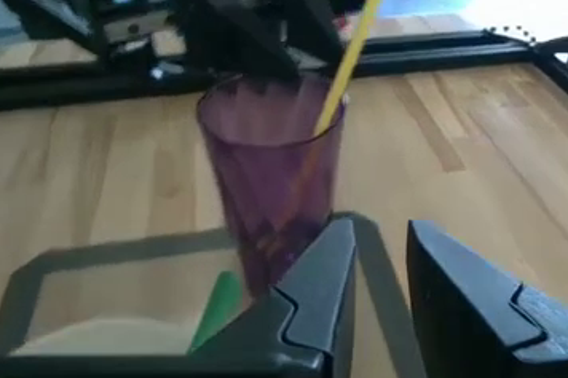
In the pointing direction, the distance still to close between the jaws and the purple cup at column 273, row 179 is 7.0 inches.
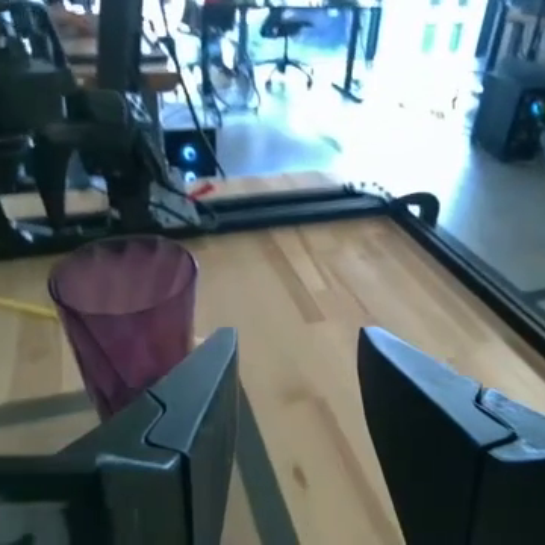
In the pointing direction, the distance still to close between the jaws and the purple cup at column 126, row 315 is 5.9 inches.
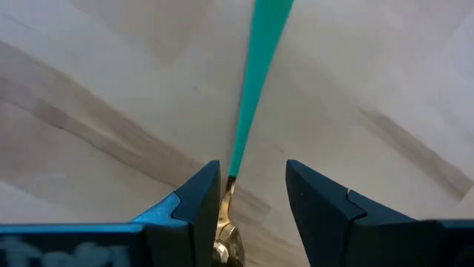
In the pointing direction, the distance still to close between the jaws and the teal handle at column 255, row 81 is 1.0 inches.
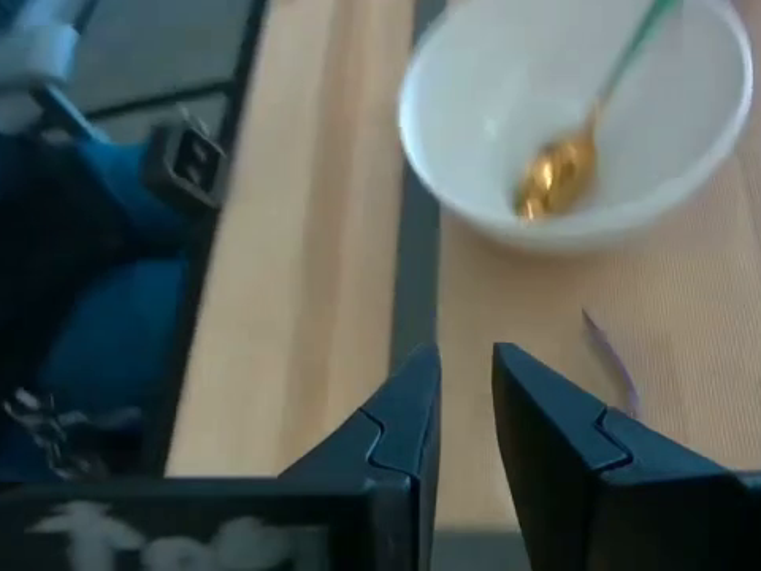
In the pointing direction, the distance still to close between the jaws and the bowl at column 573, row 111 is 8.2 inches.
